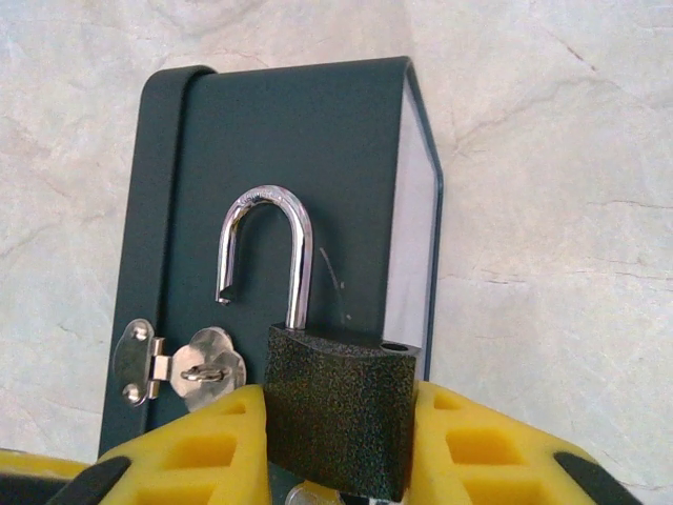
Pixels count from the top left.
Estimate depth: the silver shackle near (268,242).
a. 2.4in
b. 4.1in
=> b
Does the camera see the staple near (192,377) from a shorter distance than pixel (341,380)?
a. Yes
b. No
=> b
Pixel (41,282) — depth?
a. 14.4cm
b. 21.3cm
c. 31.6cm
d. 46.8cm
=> c
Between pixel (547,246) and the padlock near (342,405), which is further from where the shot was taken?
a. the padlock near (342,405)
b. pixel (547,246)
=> b
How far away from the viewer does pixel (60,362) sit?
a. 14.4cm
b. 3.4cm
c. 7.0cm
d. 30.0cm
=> d
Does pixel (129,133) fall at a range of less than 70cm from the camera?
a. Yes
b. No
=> a
